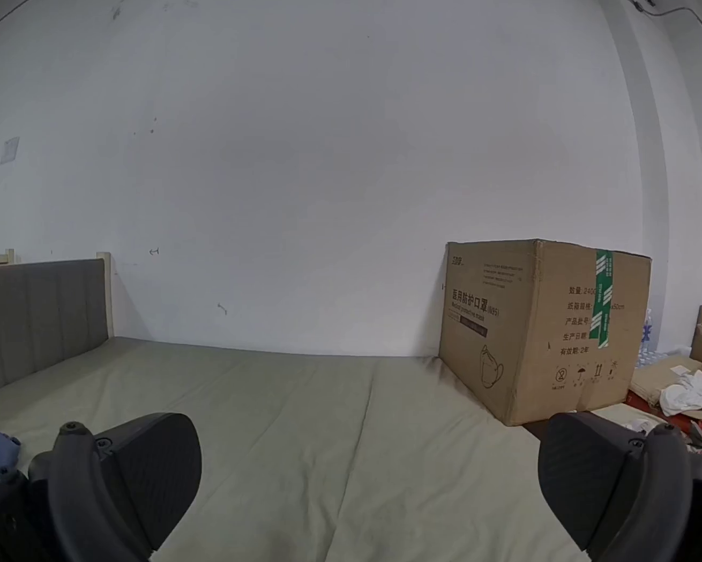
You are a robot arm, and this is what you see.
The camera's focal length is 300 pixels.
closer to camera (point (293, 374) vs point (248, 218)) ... Point (293, 374)
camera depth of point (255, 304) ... 46.6 inches
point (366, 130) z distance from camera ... 44.9 inches
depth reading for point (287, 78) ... 43.0 inches
